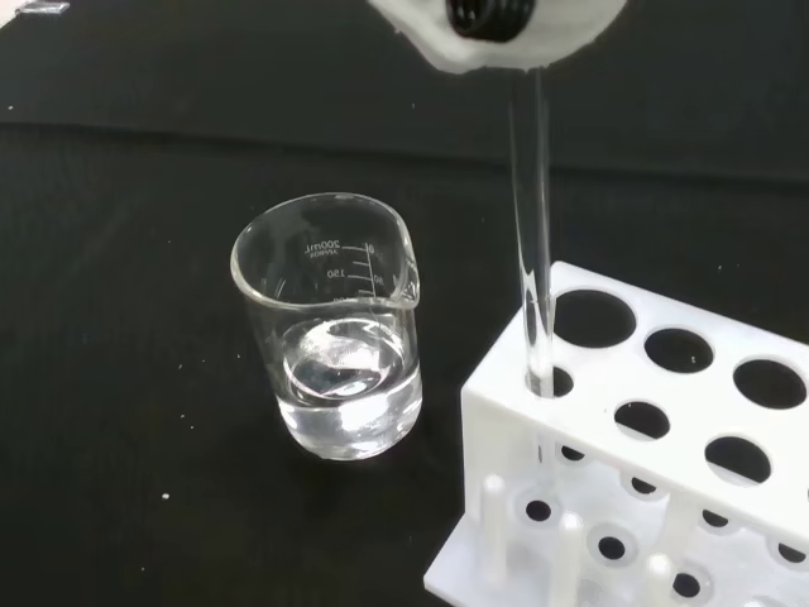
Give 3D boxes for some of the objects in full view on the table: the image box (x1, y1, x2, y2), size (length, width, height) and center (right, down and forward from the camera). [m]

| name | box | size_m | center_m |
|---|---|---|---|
| clear glass beaker | [231, 193, 422, 460] | [0.067, 0.064, 0.100] | [-0.027, 0.014, 0.323] |

